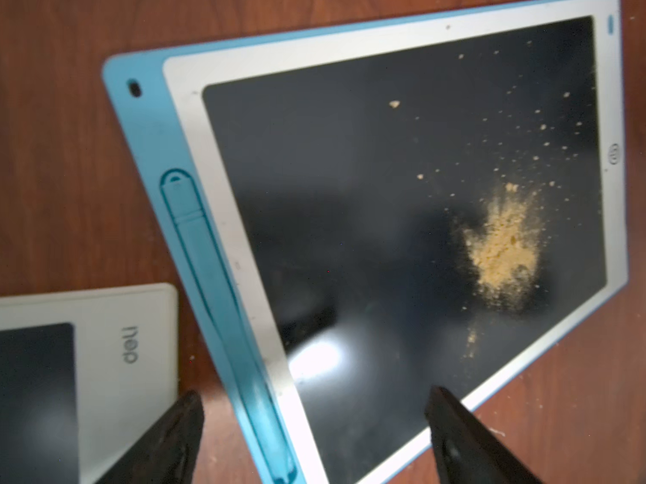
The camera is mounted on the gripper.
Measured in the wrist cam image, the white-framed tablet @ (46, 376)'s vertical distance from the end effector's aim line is 1.4 centimetres up.
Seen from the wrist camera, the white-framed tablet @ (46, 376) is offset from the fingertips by 8.1 centimetres left.
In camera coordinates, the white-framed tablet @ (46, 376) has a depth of 8.6 centimetres.
